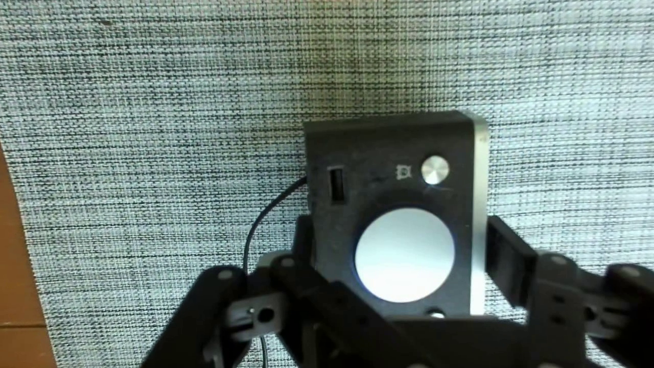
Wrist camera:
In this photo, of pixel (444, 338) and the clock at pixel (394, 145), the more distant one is the clock at pixel (394, 145).
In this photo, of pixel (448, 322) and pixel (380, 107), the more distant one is pixel (380, 107).
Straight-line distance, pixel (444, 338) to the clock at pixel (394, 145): 76 millimetres.
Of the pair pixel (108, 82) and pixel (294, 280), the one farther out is pixel (108, 82).
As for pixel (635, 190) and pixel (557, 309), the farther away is pixel (635, 190).
